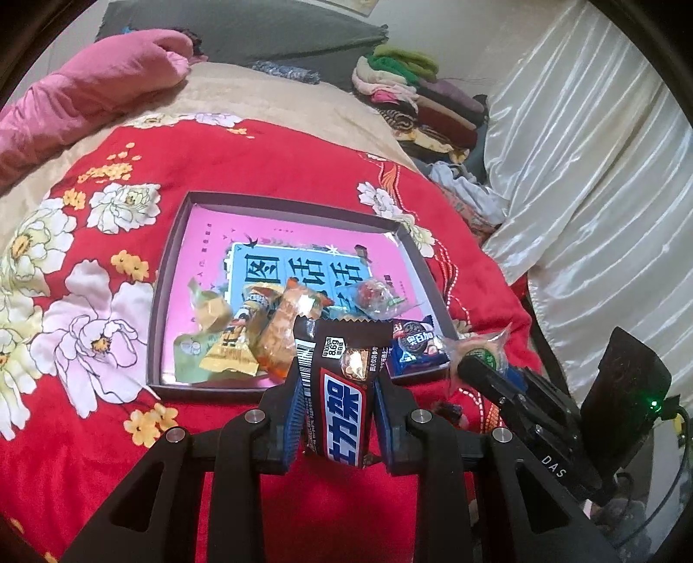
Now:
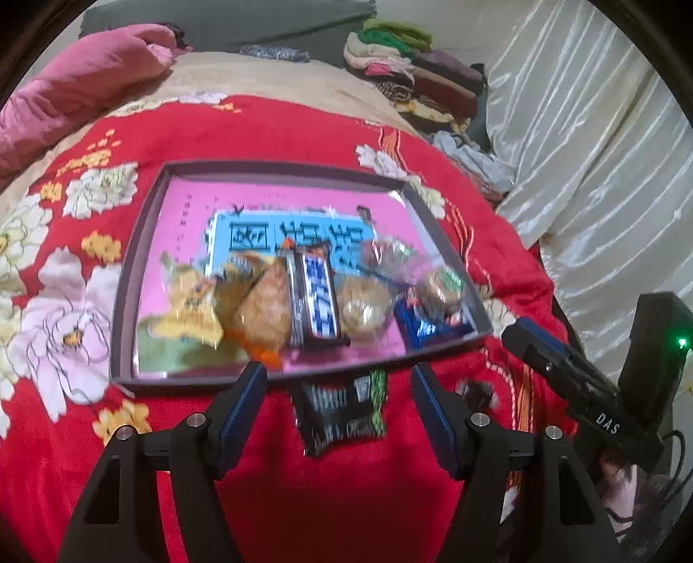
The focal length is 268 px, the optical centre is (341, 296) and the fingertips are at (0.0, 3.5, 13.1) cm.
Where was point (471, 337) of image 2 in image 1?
[446, 366]
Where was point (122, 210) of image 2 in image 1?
[147, 230]
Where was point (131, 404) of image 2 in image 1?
[163, 407]
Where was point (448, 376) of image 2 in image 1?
[424, 397]
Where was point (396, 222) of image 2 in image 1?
[388, 262]
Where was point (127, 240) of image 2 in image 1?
[156, 262]
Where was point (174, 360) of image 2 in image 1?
[203, 373]
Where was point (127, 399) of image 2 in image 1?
[158, 402]
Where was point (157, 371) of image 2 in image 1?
[189, 381]
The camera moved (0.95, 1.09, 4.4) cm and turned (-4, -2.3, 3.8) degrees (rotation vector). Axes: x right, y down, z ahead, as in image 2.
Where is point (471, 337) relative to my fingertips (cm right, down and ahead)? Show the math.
Same point in image 1: (446, 366)
Lens distortion: too large to triangulate
Depth ≈ 20.6 cm
Right of the camera ≈ 11.1 cm
Down from the camera ≈ 3.5 cm
From the fingertips = (right, down, depth) − fingertips = (11.1, 3.5, 20.6) − (0.0, 3.5, 13.1) = (11.1, 0.0, 7.5) cm
Between the fingers? no
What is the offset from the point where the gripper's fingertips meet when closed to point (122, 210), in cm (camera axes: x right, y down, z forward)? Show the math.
Same point in image 1: (147, 230)
Lens distortion: too large to triangulate
Depth ≈ 18.5 cm
Right of the camera ≈ -21.2 cm
Down from the camera ≈ -8.4 cm
From the fingertips = (right, down, depth) − fingertips = (-21.2, -8.4, 18.5) − (0.0, 3.5, 13.1) = (-21.2, -11.9, 5.4) cm
Between the fingers? no
